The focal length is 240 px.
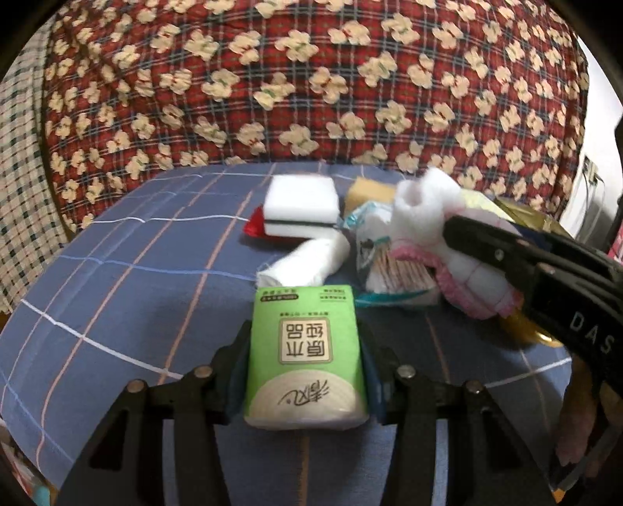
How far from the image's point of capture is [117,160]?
43.8 cm

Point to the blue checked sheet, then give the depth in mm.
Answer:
(136, 304), 154 mm

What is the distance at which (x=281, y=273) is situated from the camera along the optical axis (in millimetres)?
148

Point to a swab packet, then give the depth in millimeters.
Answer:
(389, 268), 162 millimeters

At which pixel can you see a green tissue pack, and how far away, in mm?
[306,350], 92 mm

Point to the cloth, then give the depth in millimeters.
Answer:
(424,210), 103 millimeters

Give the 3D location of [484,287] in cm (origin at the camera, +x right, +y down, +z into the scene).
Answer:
(9.1, 1.1, 9.5)

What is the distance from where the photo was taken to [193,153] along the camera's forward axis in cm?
46.0

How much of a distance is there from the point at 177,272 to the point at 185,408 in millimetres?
155

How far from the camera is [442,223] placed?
0.11 meters

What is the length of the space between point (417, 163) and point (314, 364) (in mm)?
519

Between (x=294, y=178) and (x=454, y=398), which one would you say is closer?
(x=454, y=398)

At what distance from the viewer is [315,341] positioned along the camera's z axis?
9.5 centimetres

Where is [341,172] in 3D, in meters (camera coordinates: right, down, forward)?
(0.069, -0.177, 0.420)

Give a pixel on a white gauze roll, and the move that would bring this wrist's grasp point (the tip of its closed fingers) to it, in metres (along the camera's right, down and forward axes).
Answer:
(307, 260), offset (0.002, -0.038, 0.031)

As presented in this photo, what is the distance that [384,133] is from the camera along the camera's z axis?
1.345 feet

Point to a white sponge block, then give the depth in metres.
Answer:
[300,198], 0.171 metres

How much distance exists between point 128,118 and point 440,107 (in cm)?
72.0

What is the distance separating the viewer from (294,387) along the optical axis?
8.1 centimetres

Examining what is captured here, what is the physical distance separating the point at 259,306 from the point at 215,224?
6.84 inches

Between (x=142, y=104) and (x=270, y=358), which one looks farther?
(x=142, y=104)

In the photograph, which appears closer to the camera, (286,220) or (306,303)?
(306,303)

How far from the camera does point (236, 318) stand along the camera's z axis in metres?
0.15
